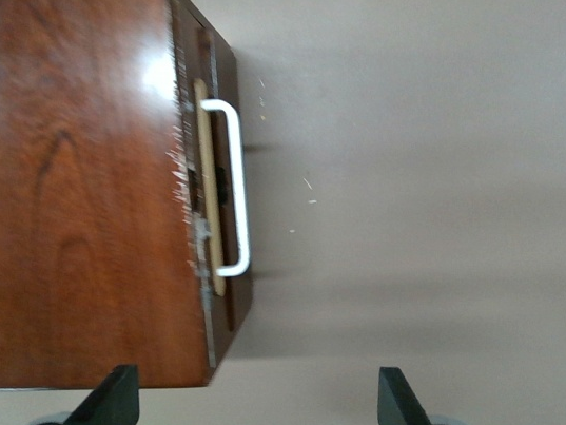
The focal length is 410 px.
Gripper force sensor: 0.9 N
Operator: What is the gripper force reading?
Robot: 0.9 N
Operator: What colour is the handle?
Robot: White
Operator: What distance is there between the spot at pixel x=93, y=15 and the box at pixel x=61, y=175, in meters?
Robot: The estimated distance from the box at pixel x=61, y=175 to the spot at pixel x=93, y=15 is 0.132m.
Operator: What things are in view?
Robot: A brown wooden cabinet-like item with a handle, a pale surface with small specks, and two dark gripper fingers.
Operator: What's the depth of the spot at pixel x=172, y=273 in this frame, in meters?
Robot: The distance between the camera and the spot at pixel x=172, y=273 comes out to 0.346m.
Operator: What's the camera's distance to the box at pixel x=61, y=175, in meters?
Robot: The distance between the camera and the box at pixel x=61, y=175 comes out to 0.345m.
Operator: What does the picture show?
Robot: A glossy brown wooden piece of furniture with a handle and worn edges stands against a plain pale surface, with two dark gripper fingers at the bottom of the view.
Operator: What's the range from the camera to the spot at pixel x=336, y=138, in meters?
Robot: Relative to the camera, the spot at pixel x=336, y=138 sits at a depth of 0.523m.
